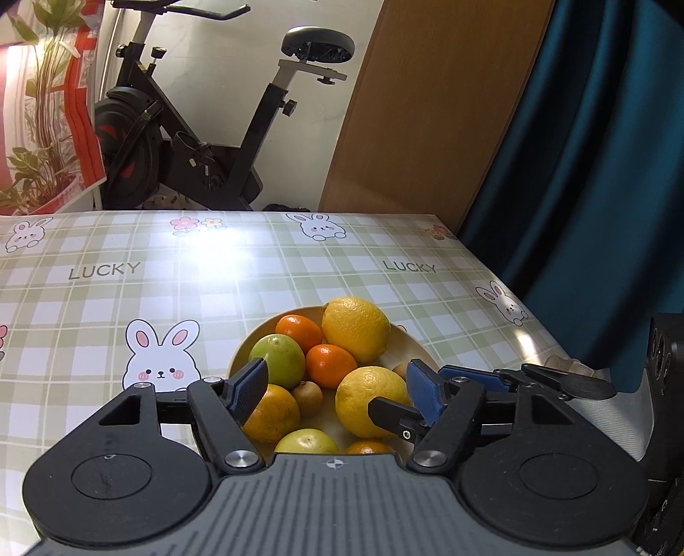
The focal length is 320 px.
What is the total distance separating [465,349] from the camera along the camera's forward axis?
35.4 cm

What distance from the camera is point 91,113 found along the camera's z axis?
74.3cm

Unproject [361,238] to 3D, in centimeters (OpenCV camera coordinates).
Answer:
(4.1, -7.7, 48.6)

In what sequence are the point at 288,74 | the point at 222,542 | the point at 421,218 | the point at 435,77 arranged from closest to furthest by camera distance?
the point at 222,542, the point at 435,77, the point at 421,218, the point at 288,74

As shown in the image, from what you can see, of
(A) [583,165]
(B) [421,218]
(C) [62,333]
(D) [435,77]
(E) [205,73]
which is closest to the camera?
(C) [62,333]

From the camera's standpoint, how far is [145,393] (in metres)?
0.081

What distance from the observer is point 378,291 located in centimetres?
39.6

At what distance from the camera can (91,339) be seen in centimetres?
23.0

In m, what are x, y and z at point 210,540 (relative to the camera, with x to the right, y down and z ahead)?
(-0.020, 0.040, 0.036)

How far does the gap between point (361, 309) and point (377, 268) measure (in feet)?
0.542

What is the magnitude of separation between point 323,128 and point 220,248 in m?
0.998

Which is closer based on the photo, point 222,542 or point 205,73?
point 222,542

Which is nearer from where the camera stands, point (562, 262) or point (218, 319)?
point (218, 319)

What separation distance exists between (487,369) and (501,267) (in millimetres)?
330

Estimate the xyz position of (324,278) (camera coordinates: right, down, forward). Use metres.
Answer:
(-0.013, -0.013, 0.389)

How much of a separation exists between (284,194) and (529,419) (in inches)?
54.07

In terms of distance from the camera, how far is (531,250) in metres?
0.524

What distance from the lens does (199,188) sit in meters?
1.040

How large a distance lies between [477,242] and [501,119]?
27.0cm

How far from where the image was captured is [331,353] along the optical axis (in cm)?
25.7

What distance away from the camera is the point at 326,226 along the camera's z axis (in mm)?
487

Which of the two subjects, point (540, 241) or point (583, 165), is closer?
point (583, 165)

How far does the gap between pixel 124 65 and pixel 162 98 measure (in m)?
0.225
